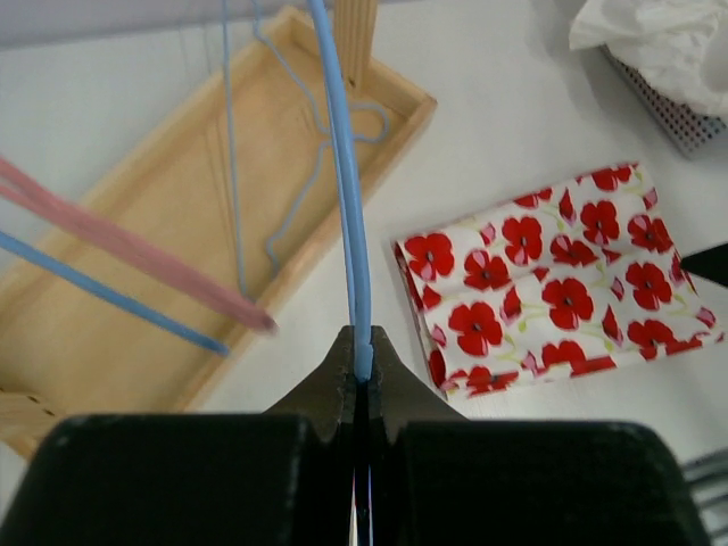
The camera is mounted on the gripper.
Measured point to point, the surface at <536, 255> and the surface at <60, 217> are 54 cm apart.
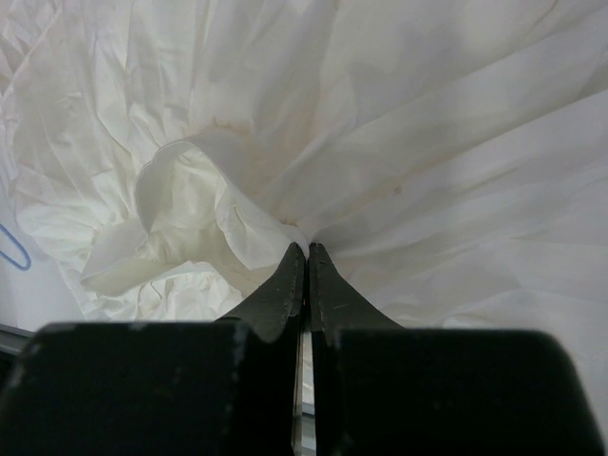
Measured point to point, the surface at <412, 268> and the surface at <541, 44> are 13 cm apart.
